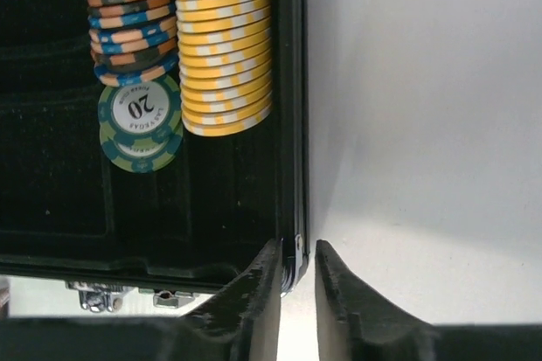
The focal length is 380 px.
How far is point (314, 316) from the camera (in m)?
0.19
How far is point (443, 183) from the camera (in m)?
0.17
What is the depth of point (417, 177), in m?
0.17
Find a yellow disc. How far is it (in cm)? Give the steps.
Location: (233, 22)
Opposite edges: (179, 29), (268, 15)
Size in pixels = √((268 - 179)² + (29 - 15)²) = 90 px
Real size ≈ 3.6 cm
Depth = focal length · real size / size in pixels = 380 · 3.6 / 90 = 15.2 cm
